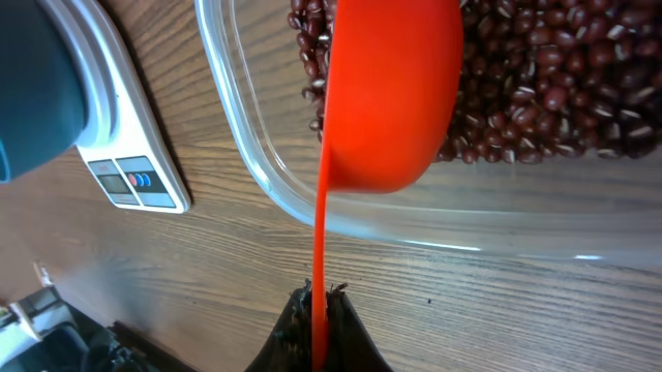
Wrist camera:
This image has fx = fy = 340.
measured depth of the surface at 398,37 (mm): 91
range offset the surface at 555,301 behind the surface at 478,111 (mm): 42
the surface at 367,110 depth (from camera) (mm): 92
